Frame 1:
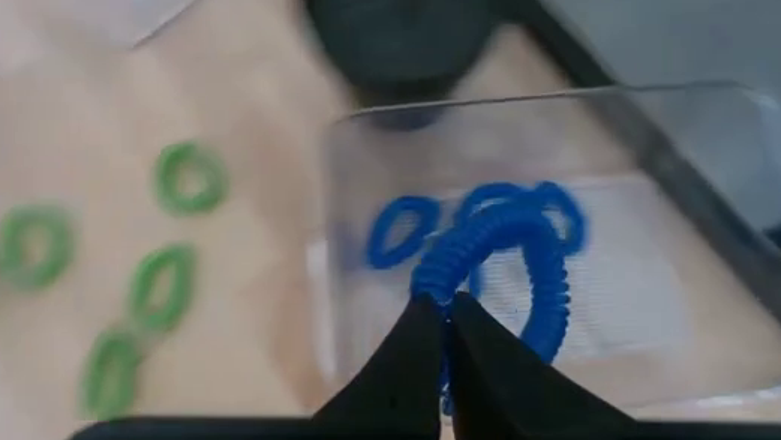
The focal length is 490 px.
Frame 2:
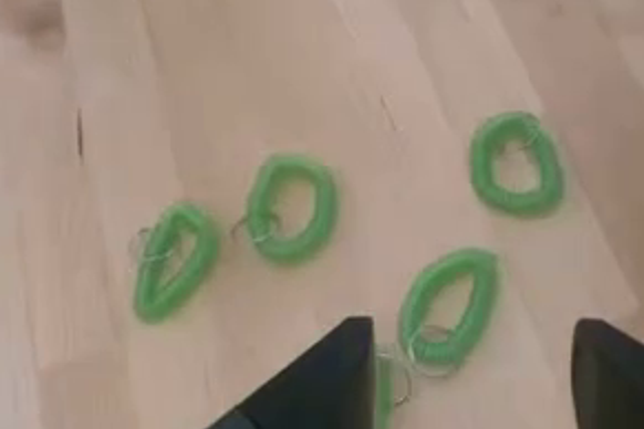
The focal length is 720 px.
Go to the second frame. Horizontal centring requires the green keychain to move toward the left.
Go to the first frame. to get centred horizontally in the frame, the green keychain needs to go right.
